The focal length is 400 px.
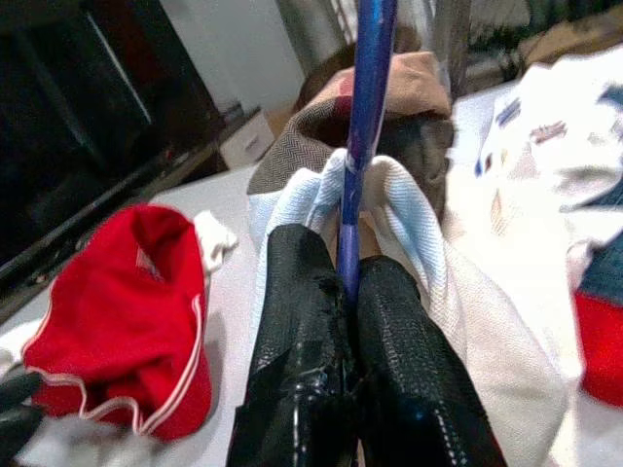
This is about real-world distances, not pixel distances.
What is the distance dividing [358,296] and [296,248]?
1.7 cm

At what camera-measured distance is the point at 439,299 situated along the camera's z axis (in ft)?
0.36

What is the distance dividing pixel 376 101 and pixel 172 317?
0.38 m

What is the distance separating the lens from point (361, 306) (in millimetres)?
77

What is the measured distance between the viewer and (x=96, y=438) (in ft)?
1.18

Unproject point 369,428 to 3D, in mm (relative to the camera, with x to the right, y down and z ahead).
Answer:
(9, 31, 61)

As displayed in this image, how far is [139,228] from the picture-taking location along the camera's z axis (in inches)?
19.16

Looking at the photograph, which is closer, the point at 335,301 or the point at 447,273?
the point at 335,301

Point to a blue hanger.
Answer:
(364, 126)

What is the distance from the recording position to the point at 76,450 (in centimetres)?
35.6

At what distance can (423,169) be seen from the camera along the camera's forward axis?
168mm

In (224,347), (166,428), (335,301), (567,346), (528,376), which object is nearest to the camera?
(335,301)

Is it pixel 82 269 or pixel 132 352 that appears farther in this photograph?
pixel 82 269

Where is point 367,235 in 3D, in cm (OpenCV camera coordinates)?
(1.7, 0.2, 11.6)

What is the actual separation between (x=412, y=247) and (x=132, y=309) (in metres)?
0.38

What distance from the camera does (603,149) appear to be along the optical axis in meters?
0.28

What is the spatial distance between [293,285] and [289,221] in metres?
0.04

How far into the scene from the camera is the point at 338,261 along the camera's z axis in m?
0.09
